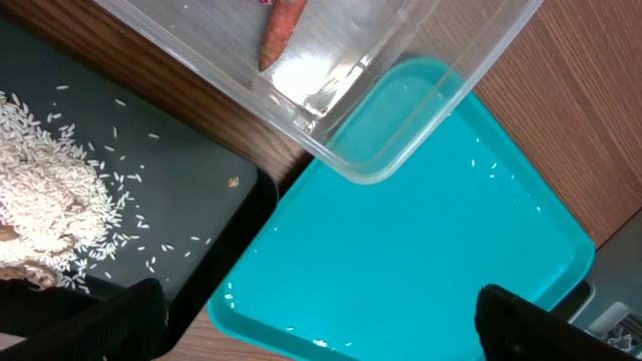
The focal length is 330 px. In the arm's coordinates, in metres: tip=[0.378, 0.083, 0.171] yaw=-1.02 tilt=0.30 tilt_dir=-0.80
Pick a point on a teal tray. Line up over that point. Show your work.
Teal tray: pixel (371, 260)
Going straight down, the gripper lands at: (255, 140)
Gap right in the picture ≈ 0.108 m
Gap up in the picture ≈ -0.132 m
Picture right, in the arm's axes = (cos(yaw), sin(yaw)) = (cos(-1.02), sin(-1.02)) = (0.523, -0.852)
Picture up, in the arm's axes = (-sin(yaw), cos(yaw)) = (0.852, 0.523)
Move = gap right × picture right + gap up × picture up = 0.108 × (0.523, -0.852) + (-0.132) × (0.852, 0.523) = (-0.056, -0.161) m
New position = tip + move = (0.378, 0.083) + (-0.056, -0.161) = (0.322, -0.078) m
Length of the move = √((-0.056)² + (-0.161)²) = 0.170 m
Lined up already (within 0.02 m)? 0.170 ≥ 0.02, so no
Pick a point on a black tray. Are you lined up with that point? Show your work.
Black tray: pixel (193, 206)
Going straight down, the gripper lands at: (255, 140)
Gap right in the picture ≈ -0.051 m
Gap up in the picture ≈ -0.049 m
Picture right, in the arm's axes = (cos(yaw), sin(yaw)) = (cos(-1.02), sin(-1.02)) = (0.523, -0.852)
Picture up, in the arm's axes = (-sin(yaw), cos(yaw)) = (0.852, 0.523)
Move = gap right × picture right + gap up × picture up = -0.051 × (0.523, -0.852) + (-0.049) × (0.852, 0.523) = (-0.068, 0.018) m
New position = tip + move = (0.378, 0.083) + (-0.068, 0.018) = (0.310, 0.101) m
Length of the move = √((-0.068)² + 0.018²) = 0.070 m
Lined up (within 0.02 m)? 0.070 ≥ 0.02, so no
